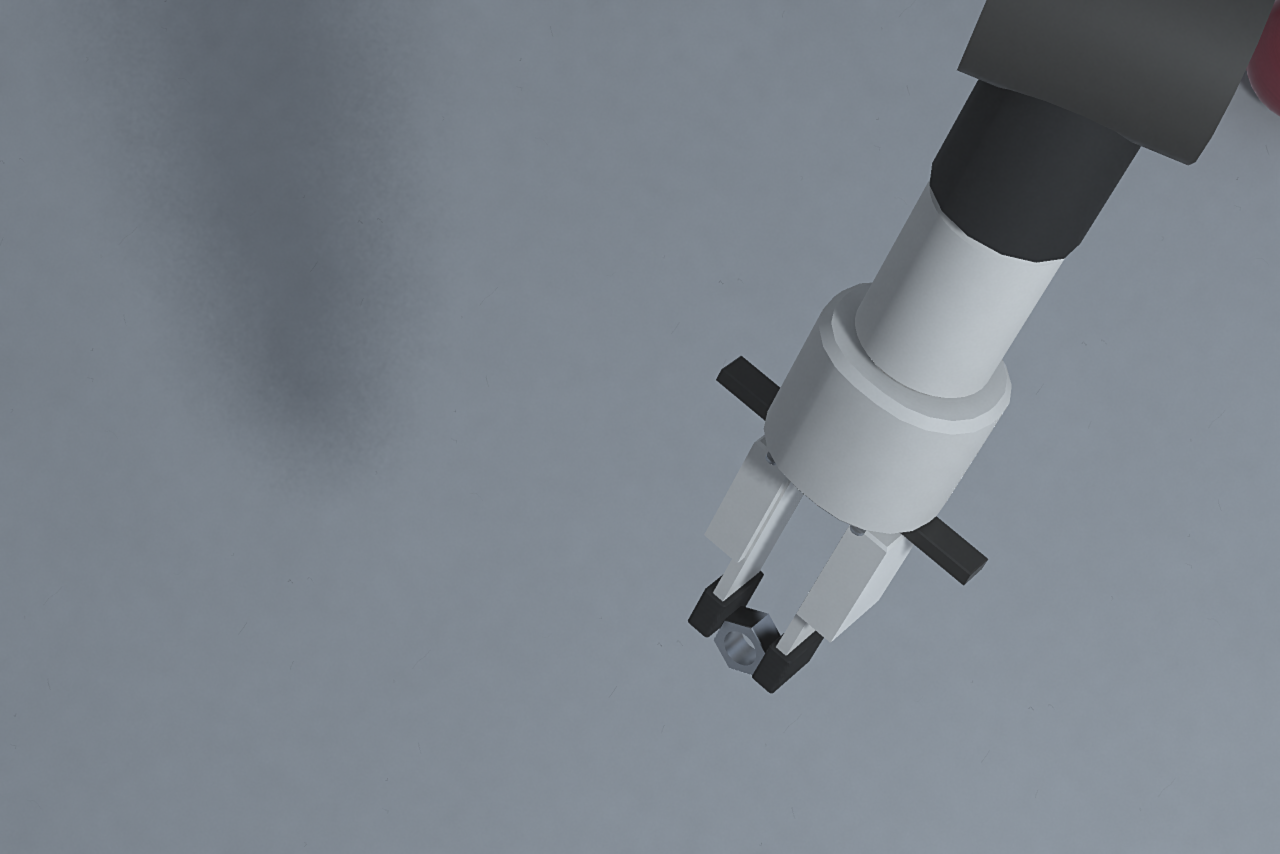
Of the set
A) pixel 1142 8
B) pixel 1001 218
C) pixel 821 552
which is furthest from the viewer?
pixel 821 552

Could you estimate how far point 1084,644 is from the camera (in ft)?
3.84

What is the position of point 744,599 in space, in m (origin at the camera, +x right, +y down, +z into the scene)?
(0.035, 0.058, 0.830)

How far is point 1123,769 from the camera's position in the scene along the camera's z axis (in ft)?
3.81

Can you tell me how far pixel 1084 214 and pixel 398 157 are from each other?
1.933 ft

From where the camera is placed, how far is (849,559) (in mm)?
767

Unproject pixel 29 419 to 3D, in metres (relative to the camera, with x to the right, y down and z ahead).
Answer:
(-0.292, -0.004, 1.185)

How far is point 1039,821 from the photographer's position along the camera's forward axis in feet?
3.79

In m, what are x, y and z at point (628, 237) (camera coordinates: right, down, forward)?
(-0.006, -0.092, 1.200)

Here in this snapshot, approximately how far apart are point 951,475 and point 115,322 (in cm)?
57.5

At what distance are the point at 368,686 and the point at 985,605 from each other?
294 millimetres

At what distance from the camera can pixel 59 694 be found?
1164 millimetres

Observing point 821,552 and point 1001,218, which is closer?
point 1001,218

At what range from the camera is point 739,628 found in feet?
2.70

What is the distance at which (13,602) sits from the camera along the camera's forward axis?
1.17 meters

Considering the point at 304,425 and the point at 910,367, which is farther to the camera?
the point at 304,425

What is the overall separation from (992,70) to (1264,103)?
587 millimetres

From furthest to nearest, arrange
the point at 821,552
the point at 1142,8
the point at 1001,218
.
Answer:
the point at 821,552
the point at 1001,218
the point at 1142,8

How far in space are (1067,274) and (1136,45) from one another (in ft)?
1.92

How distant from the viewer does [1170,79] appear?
2.040 feet

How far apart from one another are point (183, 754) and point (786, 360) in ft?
1.12

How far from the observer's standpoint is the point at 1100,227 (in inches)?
47.31

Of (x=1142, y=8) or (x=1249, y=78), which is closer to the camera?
(x=1142, y=8)
